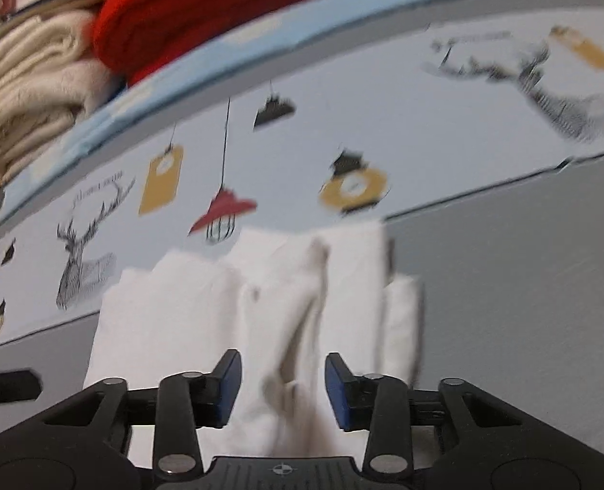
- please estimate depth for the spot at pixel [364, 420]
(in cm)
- Depth: 9.1 cm.
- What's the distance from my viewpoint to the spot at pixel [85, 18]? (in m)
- Its depth is about 0.633 m.
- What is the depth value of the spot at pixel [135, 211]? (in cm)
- Close to 43.1 cm.
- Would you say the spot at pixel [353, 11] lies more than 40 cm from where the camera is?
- yes
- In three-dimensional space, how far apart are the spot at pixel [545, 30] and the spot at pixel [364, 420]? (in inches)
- That's roughly 21.9 in.
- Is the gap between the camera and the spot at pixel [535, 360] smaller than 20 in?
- yes
